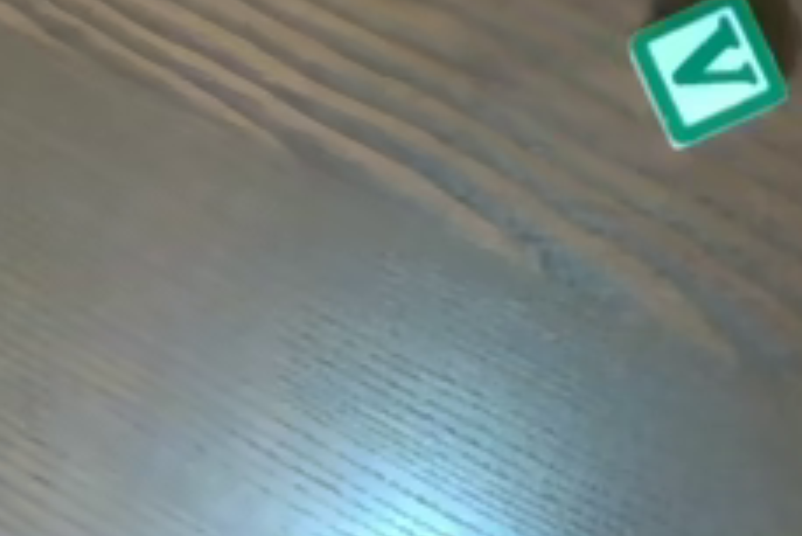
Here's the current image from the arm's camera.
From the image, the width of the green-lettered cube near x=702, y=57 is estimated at 3.1 cm.
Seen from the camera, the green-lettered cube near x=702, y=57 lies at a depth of 28.0 cm.
